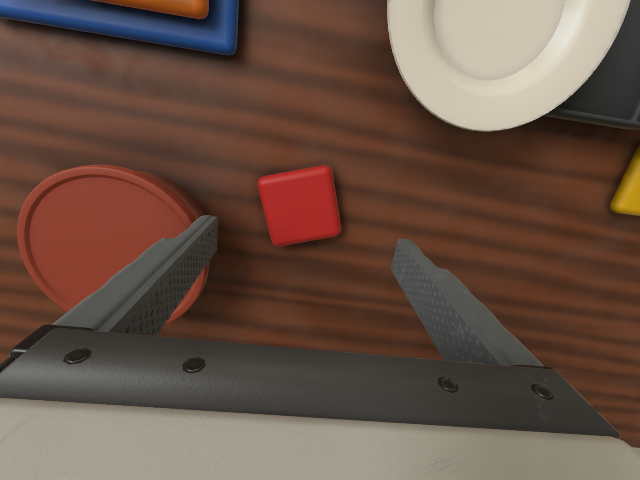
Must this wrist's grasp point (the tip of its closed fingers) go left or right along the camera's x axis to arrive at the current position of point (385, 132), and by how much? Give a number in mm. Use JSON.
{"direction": "right", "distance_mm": 59}

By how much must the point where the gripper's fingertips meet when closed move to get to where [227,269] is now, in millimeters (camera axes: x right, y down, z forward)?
(-75, 24, 66)

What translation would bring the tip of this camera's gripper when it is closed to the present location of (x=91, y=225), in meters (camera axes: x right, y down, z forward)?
(-0.145, -0.013, -0.003)

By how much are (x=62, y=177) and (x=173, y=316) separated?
116mm

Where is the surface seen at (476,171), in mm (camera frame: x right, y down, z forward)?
(129, -57, 253)

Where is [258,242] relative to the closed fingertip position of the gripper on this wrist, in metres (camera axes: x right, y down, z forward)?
(-0.045, -0.001, 0.058)

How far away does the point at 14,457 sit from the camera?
0.148 ft

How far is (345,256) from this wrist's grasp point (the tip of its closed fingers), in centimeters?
7.5

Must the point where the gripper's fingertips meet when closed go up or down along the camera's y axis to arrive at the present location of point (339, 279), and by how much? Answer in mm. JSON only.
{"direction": "down", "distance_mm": 34}

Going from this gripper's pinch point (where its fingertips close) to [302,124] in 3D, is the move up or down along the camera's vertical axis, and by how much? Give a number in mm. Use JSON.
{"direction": "up", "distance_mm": 91}

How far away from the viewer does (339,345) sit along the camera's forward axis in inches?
12.21

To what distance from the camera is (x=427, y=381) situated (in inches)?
2.85

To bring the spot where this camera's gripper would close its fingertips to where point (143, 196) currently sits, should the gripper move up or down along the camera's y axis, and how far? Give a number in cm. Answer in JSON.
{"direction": "up", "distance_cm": 3.1}

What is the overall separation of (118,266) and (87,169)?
0.068m

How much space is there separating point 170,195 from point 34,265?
11.2cm

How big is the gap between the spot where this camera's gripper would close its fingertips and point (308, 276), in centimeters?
7.9

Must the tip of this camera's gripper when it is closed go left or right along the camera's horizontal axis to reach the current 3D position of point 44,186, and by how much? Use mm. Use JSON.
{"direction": "left", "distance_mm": 166}

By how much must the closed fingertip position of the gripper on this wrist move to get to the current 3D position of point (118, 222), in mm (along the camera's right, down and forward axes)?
(-127, -15, -3)

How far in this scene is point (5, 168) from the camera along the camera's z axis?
0.773ft

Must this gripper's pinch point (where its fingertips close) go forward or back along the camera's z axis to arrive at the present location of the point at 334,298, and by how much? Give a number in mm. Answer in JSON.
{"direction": "forward", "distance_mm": 82}
